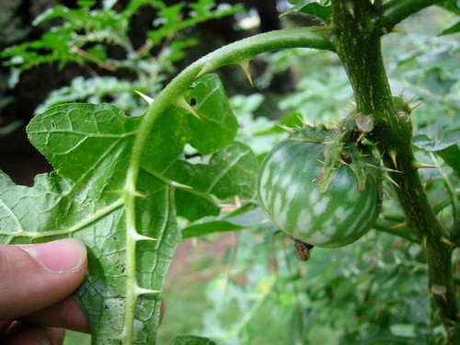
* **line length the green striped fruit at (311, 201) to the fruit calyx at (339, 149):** 0.6in
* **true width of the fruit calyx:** 0.8in
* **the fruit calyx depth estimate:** 7.1in
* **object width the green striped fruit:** 1.2in
